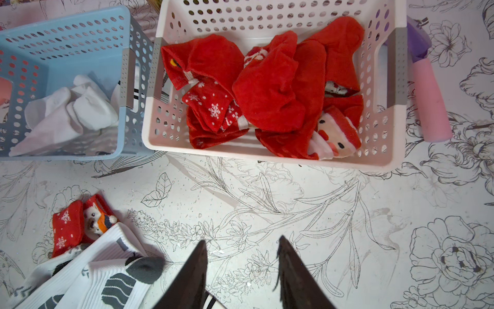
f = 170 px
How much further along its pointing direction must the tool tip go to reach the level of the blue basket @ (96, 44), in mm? The approach depth from the fingertips to the blue basket @ (96, 44) is about 307 millimeters.
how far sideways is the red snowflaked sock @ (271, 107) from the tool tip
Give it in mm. The left-right offset of the red snowflaked sock @ (271, 107) with respect to the end effector is 32 millimeters to the right.
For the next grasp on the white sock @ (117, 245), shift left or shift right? From the hand's current position, the white sock @ (117, 245) is to the left.
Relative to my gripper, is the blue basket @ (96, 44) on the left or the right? The lateral correction needed for the blue basket @ (96, 44) is to the left.
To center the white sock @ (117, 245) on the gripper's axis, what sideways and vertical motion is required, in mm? To line the gripper up with the white sock @ (117, 245) in its own frame, it should move 208 millimeters to the left and 170 millimeters down.
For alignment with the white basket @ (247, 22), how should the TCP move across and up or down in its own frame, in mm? The in-plane displacement from the gripper axis to the white basket @ (247, 22) amounts to 6 millimeters to the right and 135 millimeters up.
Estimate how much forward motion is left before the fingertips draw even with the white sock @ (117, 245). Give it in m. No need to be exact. Only counting the approach direction, the white sock @ (117, 245) is forward of the fingertip plane by 0.13 meters.
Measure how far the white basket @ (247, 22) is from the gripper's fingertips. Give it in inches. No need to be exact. The gap from the gripper tips to the white basket @ (247, 22) is around 12 inches.
